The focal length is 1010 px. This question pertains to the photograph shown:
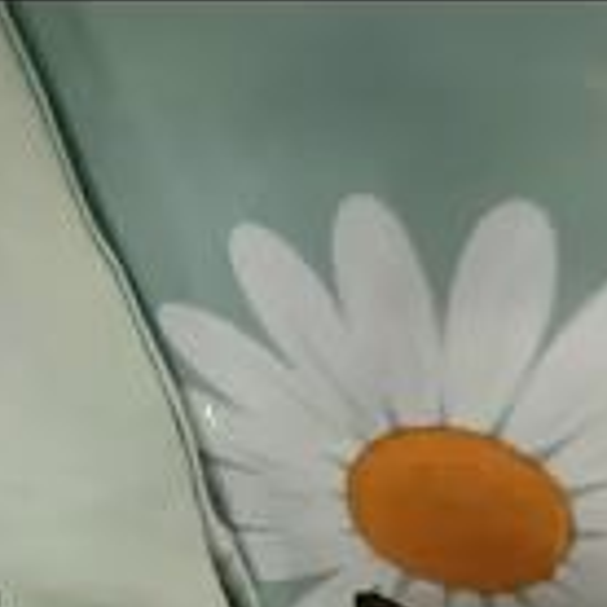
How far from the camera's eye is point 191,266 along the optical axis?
6.76 inches

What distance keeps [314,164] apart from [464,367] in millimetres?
40

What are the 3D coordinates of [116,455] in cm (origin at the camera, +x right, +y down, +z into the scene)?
(-3.8, 3.1, 20.3)

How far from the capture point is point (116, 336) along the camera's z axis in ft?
0.61

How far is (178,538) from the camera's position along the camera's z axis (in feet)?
0.69

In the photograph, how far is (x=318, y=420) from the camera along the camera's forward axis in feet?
0.59

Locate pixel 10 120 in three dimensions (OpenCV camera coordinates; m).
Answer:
(-0.048, -0.030, 0.167)

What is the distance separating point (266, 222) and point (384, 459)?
1.90 inches

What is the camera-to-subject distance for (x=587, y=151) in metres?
0.14

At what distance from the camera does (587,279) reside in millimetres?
152

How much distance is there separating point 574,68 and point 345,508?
0.292ft

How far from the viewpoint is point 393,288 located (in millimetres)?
162

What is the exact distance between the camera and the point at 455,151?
0.15 m

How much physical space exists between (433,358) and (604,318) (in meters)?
0.03

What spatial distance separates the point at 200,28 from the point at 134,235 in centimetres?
3.8

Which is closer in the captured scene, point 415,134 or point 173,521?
point 415,134

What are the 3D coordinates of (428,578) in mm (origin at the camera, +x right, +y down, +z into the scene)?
(24, 53, 193)

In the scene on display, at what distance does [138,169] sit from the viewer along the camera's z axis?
16.5 centimetres

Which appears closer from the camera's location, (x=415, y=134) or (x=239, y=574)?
(x=415, y=134)
